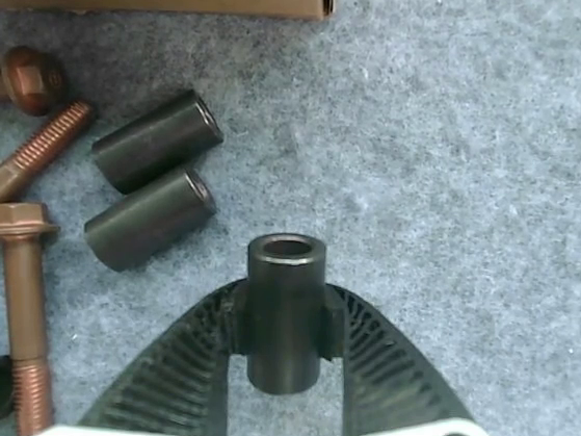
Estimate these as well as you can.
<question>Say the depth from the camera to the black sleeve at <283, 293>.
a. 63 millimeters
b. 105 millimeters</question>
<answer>b.</answer>
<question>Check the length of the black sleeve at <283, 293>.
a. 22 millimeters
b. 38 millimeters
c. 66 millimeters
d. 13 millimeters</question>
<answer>b.</answer>
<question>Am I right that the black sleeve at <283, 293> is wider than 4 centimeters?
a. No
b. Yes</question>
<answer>a.</answer>
